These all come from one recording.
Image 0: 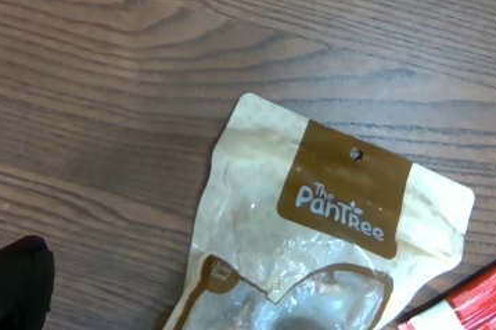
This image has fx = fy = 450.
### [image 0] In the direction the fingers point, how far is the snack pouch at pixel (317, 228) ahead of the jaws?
approximately 4.6 inches

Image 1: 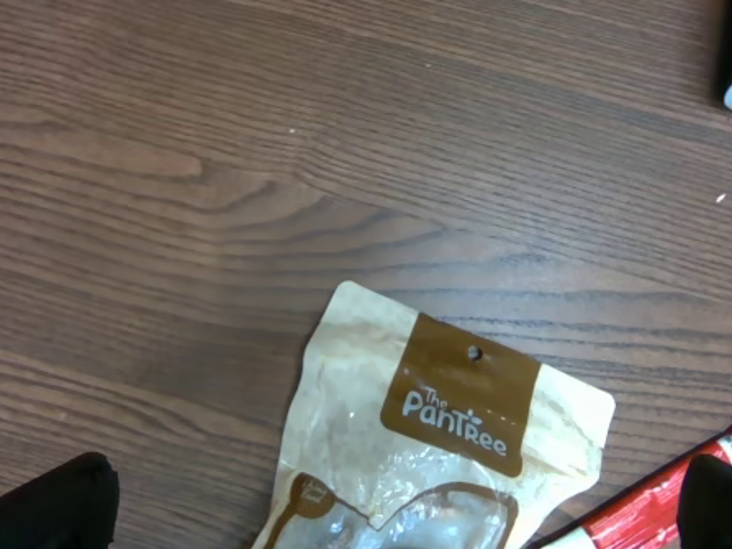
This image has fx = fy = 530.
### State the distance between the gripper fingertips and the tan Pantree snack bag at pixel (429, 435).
approximately 6.1 inches

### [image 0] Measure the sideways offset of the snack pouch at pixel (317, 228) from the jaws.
right 0.7 inches

